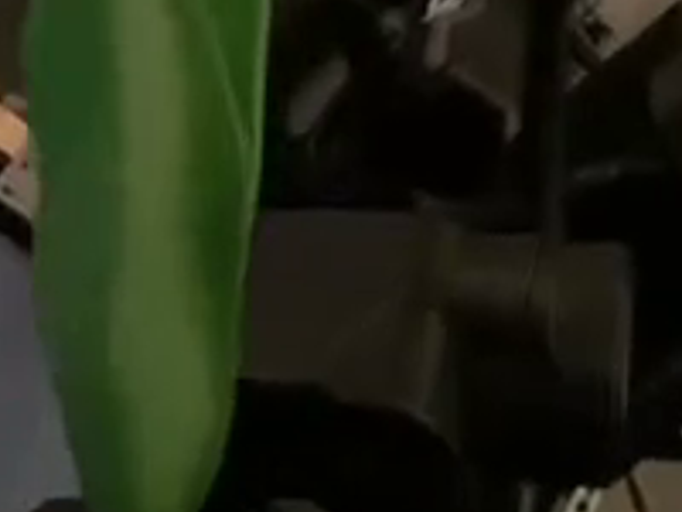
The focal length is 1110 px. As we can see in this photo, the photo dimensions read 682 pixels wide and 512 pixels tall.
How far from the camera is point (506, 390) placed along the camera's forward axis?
6.90 inches

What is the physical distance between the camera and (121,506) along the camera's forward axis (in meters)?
0.100

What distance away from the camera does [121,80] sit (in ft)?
0.327

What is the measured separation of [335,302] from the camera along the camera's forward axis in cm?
16.9

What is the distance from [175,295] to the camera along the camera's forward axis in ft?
0.338

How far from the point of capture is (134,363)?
100 mm

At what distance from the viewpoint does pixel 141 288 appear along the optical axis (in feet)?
0.331

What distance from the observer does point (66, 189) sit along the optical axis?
10.1 centimetres
